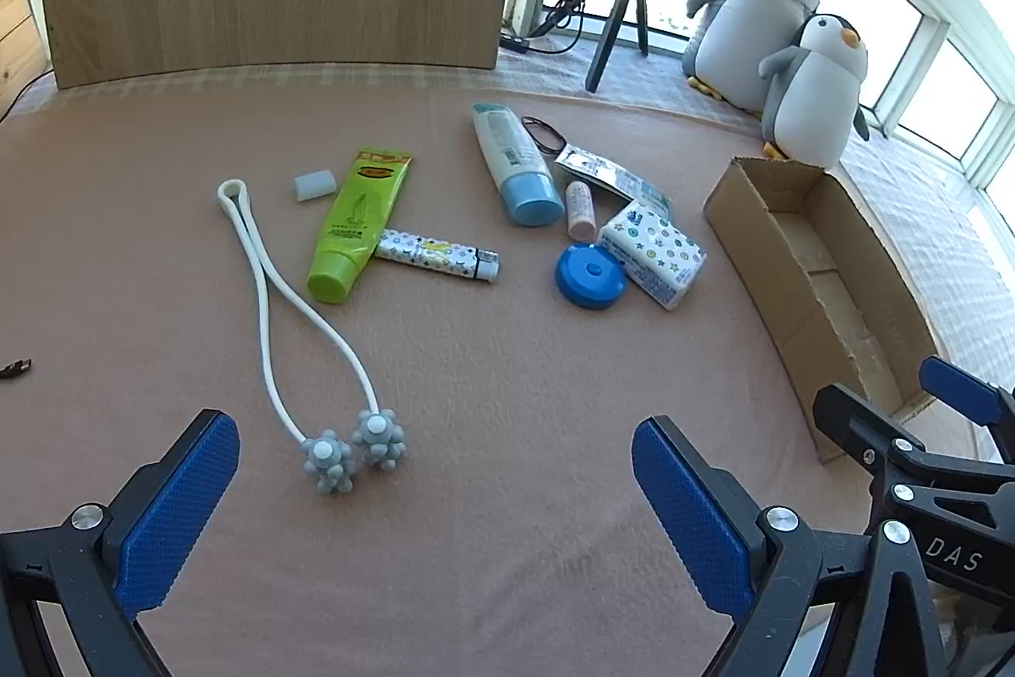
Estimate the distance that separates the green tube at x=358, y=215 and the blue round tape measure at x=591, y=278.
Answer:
0.164m
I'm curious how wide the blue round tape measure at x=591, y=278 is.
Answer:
0.048m
